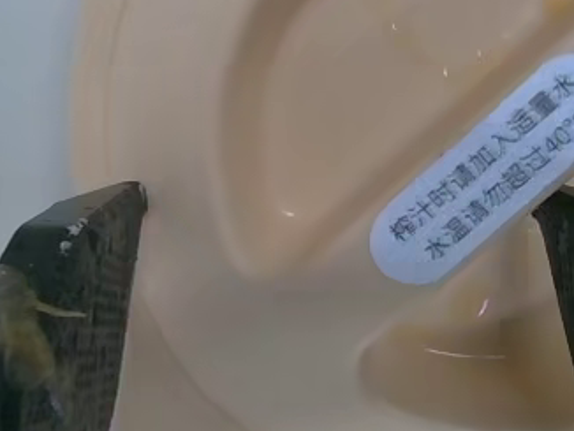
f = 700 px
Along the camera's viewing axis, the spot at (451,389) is 10.6 cm out.
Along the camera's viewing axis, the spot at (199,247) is 9.9 cm out.
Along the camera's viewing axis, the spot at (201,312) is 10.1 cm out.
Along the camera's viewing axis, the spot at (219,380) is 10.4 cm out.
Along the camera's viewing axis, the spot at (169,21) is 9.4 cm out.
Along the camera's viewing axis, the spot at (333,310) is 9.5 cm out.
